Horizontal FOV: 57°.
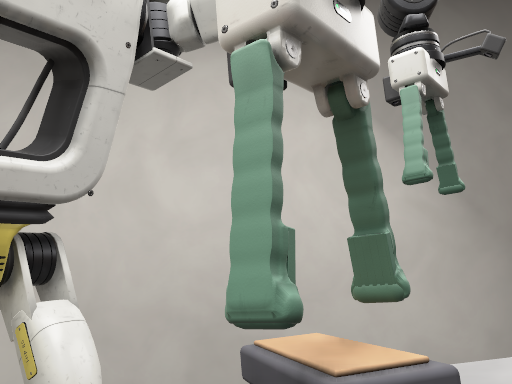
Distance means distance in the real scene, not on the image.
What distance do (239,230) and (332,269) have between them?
1.90m

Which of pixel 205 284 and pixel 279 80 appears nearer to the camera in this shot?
pixel 279 80

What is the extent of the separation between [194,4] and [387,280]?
83.0 cm

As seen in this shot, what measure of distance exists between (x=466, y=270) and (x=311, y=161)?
844mm

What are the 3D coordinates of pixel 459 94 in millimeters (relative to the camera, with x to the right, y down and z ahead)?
(977, -468, 2271)

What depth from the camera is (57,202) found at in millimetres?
847

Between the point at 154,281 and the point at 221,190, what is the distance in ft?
1.54

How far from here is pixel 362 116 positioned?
0.920 feet

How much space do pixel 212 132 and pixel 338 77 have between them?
1.84 m

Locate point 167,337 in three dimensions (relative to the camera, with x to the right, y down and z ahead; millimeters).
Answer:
(-356, 586, 1903)

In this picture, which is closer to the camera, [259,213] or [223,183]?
[259,213]

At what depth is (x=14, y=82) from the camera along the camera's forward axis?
6.640 ft

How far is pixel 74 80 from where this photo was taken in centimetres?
90.0

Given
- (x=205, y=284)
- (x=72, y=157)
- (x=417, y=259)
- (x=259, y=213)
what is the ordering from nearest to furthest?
(x=259, y=213) → (x=72, y=157) → (x=205, y=284) → (x=417, y=259)

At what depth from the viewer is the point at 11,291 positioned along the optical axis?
83.6 cm

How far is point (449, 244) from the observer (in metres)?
2.12

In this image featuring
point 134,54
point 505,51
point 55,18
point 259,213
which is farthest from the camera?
point 505,51

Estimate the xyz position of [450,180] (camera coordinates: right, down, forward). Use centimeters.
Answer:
(26.9, -1.6, 65.4)

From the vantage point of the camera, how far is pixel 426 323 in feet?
6.70

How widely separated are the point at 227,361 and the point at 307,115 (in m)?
1.12

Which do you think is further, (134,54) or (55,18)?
(134,54)

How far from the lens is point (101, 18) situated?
0.86 metres

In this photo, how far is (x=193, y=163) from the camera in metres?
2.05
